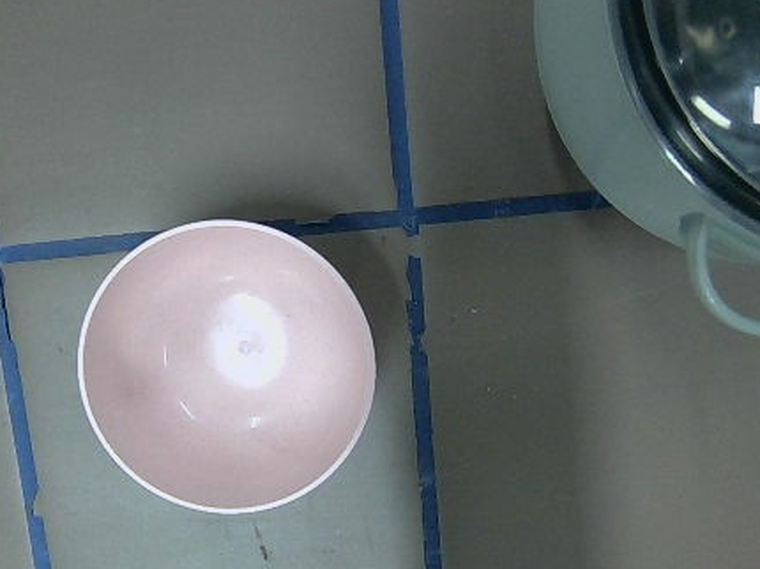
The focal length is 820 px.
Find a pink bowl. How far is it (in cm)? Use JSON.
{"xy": [230, 370], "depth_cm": 47.0}
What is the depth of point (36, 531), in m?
0.501
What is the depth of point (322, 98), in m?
0.449
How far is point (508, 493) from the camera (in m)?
0.486
